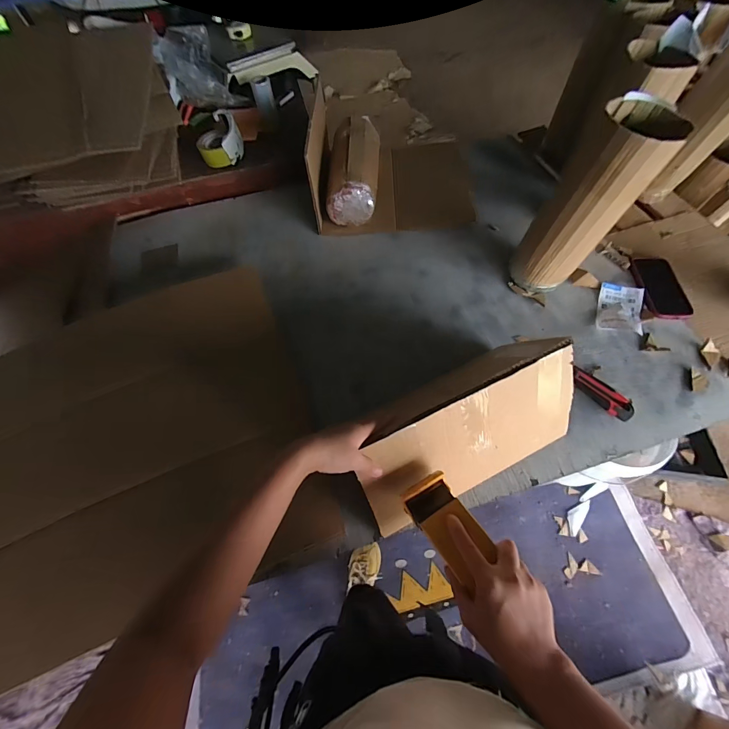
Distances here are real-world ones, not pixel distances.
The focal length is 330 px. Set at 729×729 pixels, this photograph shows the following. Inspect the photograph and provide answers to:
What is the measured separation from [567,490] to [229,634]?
123.0 centimetres

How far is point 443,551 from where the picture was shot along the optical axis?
0.373m

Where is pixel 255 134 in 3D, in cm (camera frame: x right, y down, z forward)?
(-30.2, -64.1, 92.8)

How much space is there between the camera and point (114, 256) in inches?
32.48

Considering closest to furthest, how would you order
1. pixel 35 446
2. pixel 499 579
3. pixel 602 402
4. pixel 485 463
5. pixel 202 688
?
pixel 499 579
pixel 485 463
pixel 602 402
pixel 35 446
pixel 202 688

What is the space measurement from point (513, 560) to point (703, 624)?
1241 millimetres

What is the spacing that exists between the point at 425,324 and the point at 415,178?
47.0cm

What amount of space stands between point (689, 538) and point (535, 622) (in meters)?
1.292

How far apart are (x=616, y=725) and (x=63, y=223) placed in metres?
1.254

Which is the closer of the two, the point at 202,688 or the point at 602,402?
the point at 602,402

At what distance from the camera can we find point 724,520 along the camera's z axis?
1195 mm

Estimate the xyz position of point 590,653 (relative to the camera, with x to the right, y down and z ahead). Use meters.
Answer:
(0.660, 0.846, 0.975)

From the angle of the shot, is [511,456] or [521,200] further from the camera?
[521,200]

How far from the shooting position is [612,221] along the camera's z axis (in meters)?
0.548

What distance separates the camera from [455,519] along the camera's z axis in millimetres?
387

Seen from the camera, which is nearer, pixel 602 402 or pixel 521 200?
pixel 602 402

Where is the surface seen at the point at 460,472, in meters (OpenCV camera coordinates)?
(0.142, 0.160, 0.495)

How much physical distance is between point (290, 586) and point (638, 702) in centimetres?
103.6

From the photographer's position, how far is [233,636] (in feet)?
3.398

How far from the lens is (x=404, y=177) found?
90.6 cm

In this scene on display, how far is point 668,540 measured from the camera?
1120mm

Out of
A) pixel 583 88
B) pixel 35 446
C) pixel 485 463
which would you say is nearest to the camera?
pixel 485 463

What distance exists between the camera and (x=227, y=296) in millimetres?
759
